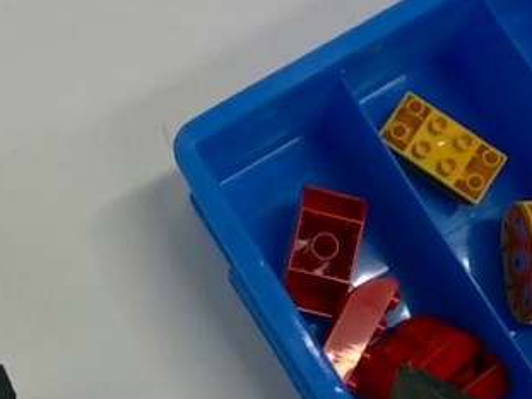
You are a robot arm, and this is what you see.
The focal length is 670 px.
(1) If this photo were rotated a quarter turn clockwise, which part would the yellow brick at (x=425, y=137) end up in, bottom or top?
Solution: bottom
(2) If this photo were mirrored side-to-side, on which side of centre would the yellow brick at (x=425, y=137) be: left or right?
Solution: left
